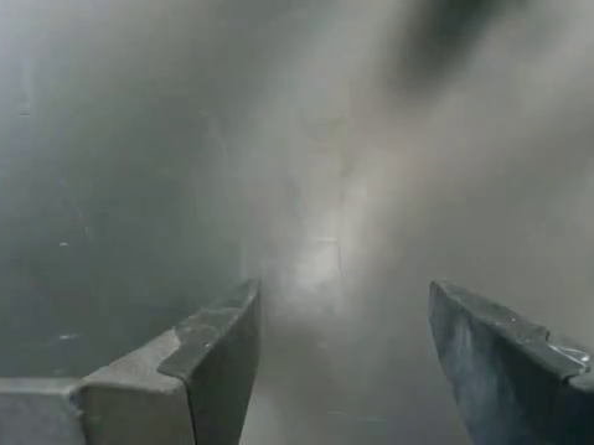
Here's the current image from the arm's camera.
Checking pixel (x=526, y=361) against pixel (x=268, y=343), the one with less depth is pixel (x=526, y=361).
The distance between the lens and pixel (x=341, y=36) is twenty-six centimetres.
Relative to the camera, pixel (x=210, y=187) sits at a depth of twenty-three centimetres.
Relative to the camera, pixel (x=456, y=91) is deeper than pixel (x=398, y=407) by five centimetres.
From the viewpoint of this photo, pixel (x=50, y=215) is twenty-one centimetres away.
From pixel (x=210, y=187) to pixel (x=341, y=36) it is thirteen centimetres.
